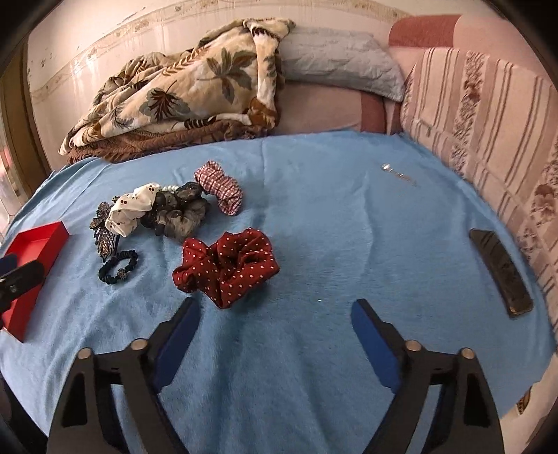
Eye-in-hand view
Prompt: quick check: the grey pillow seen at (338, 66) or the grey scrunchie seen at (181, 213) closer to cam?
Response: It's the grey scrunchie.

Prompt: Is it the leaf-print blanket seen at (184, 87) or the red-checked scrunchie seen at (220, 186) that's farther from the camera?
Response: The leaf-print blanket is further away.

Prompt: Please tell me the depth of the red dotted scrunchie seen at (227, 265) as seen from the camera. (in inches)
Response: 7.4 in, roughly.

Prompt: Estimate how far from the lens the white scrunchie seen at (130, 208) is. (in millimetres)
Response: It's 199 mm away.

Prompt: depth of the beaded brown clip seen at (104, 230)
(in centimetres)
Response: The depth is 22.5 cm.

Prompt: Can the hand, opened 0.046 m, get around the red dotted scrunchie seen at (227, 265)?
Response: No.

